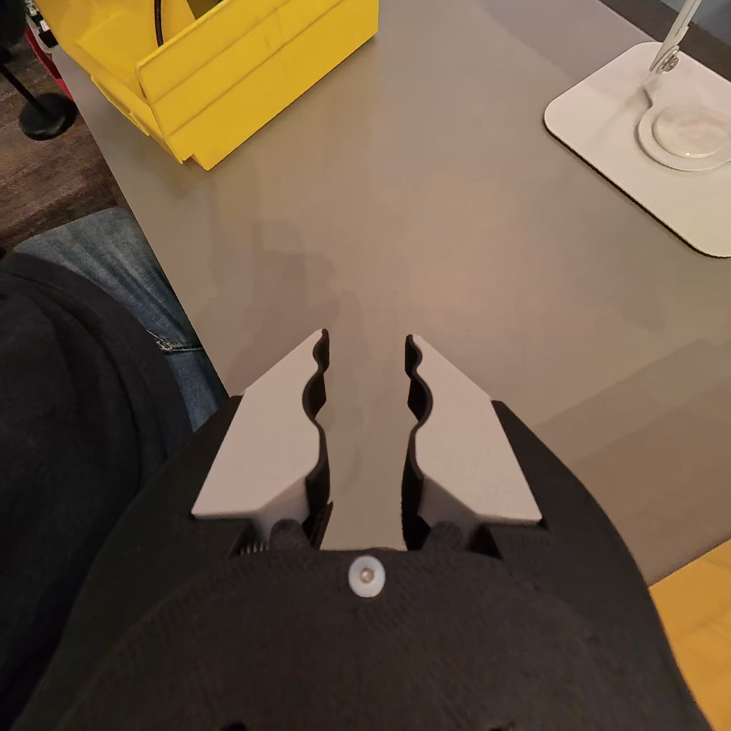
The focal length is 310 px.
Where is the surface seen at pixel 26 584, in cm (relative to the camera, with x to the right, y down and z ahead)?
(-19.3, 12.5, 17.5)

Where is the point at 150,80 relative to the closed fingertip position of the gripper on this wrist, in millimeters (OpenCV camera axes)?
(-169, -209, 88)

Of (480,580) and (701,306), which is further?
(701,306)

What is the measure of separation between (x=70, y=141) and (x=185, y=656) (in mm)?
2048

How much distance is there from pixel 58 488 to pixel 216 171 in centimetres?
32.4

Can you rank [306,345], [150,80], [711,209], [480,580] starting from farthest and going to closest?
[711,209]
[150,80]
[306,345]
[480,580]

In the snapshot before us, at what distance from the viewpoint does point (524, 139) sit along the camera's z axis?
315mm

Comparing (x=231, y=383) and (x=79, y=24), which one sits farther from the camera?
(x=79, y=24)

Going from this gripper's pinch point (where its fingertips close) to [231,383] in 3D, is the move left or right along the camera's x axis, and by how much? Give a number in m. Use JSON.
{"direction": "left", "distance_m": 0.120}

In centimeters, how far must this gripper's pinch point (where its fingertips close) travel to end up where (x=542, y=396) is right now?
18.0

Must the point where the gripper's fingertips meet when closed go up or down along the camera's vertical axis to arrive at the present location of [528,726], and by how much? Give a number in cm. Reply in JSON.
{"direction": "down", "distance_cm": 5.8}

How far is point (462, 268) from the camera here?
285mm

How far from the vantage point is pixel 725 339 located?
25.0 centimetres

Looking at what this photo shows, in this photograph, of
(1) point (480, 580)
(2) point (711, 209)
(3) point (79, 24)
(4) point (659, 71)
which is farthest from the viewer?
(3) point (79, 24)

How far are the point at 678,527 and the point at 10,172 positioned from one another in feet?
7.394

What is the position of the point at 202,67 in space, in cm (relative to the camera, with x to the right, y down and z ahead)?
(-13.8, -25.3, 26.0)

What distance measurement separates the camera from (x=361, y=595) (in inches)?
1.90

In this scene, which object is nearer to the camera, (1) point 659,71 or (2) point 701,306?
(2) point 701,306

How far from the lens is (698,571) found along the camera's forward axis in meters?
0.202

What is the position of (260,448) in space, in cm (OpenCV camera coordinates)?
(-2.6, 2.1, 7.6)

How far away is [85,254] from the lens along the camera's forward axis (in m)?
0.326

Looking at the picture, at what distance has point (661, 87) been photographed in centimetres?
30.8

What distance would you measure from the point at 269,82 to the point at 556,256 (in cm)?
33.2

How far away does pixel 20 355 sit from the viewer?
213 mm

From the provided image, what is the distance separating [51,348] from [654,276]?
0.499m

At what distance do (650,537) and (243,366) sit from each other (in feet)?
1.126

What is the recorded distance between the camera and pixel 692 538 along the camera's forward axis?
218 mm
